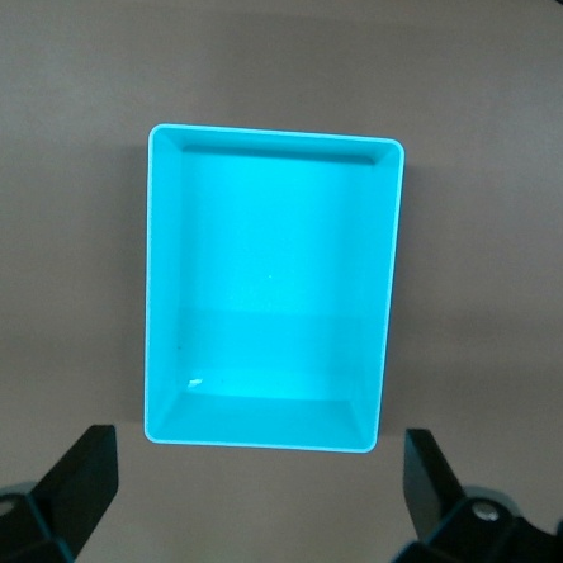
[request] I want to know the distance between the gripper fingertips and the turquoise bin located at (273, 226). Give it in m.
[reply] 0.40
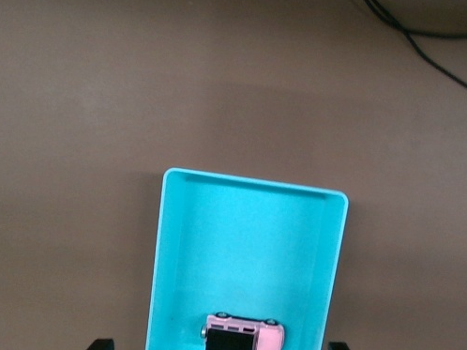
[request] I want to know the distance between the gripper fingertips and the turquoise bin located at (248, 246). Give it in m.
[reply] 0.40
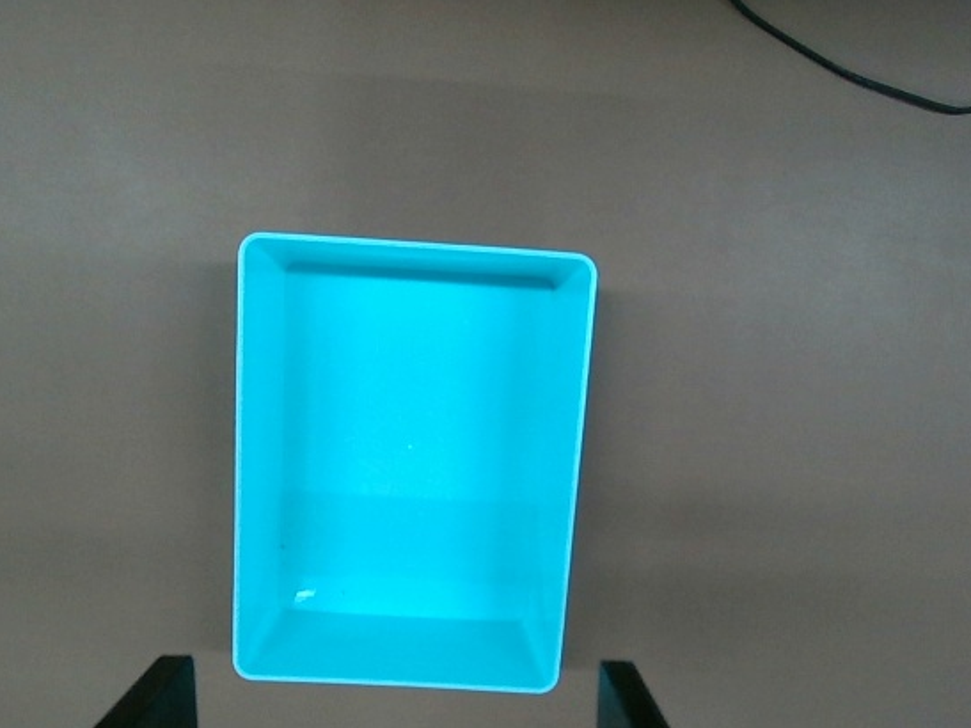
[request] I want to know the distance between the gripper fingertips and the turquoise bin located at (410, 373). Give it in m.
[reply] 0.40
